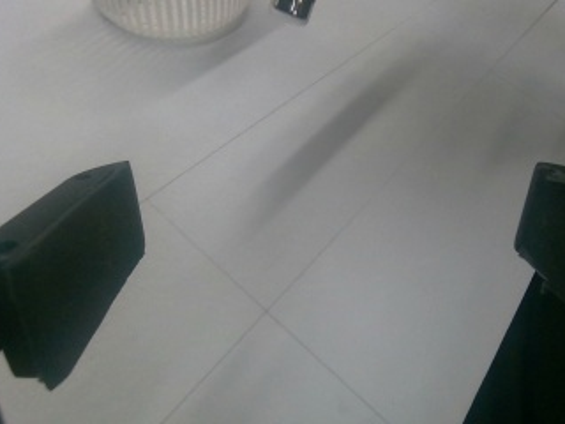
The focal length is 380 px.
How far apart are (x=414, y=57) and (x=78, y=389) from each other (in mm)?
333

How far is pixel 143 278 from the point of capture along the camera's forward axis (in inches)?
7.69

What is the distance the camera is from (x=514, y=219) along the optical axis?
25.2cm

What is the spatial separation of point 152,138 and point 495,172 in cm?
23.9

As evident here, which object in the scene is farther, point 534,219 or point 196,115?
point 196,115

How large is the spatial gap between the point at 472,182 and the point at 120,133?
0.236 m

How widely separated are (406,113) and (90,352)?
0.255 metres

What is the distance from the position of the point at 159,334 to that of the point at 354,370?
95 millimetres

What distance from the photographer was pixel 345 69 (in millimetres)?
304

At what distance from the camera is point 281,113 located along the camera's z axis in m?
0.268

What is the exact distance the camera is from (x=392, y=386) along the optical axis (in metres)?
0.185

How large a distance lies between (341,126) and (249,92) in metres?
0.070

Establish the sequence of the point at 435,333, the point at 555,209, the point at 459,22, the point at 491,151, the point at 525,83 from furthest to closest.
the point at 459,22 > the point at 525,83 > the point at 491,151 > the point at 435,333 > the point at 555,209

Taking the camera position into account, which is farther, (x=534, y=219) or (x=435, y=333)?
(x=435, y=333)

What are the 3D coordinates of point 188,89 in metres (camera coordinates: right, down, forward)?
(-0.065, -0.085, 0.267)

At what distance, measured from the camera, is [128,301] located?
7.42 inches

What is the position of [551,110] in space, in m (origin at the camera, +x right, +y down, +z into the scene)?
(0.237, -0.090, 0.321)

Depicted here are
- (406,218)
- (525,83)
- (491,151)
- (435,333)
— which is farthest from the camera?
(525,83)

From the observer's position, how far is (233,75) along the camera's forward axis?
0.923ft

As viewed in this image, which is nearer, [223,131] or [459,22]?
[223,131]

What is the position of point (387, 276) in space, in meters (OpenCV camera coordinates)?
(0.060, 0.037, 0.215)

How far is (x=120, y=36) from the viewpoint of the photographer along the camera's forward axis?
28.4 centimetres

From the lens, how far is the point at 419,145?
0.895 ft
